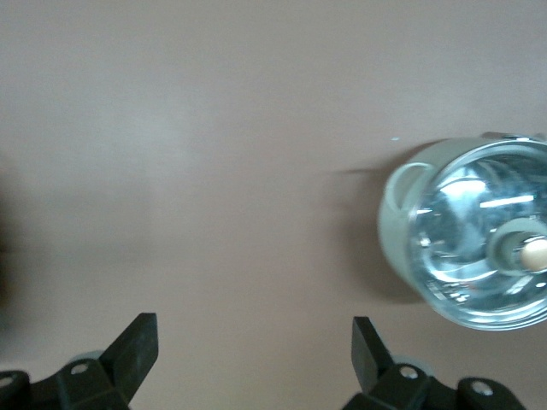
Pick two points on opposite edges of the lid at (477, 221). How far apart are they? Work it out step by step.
True span ≈ 22.9 cm
Edge pixels: (477, 149), (477, 328)
Span in pixels = 328 − 149 = 179 px
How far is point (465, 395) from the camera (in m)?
0.094
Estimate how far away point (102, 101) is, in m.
0.524
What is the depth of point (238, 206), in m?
0.545
